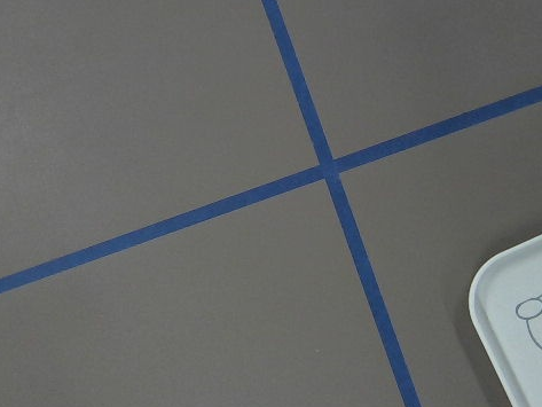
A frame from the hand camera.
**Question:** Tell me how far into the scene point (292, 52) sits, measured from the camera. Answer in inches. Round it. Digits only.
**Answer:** 15

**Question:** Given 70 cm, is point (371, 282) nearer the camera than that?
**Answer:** yes

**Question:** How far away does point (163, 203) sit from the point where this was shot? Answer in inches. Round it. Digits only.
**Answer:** 15

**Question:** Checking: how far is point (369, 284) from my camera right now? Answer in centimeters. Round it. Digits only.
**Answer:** 35

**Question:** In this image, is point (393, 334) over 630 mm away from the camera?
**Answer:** no

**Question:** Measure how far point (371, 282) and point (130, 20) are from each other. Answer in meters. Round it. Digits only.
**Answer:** 0.25

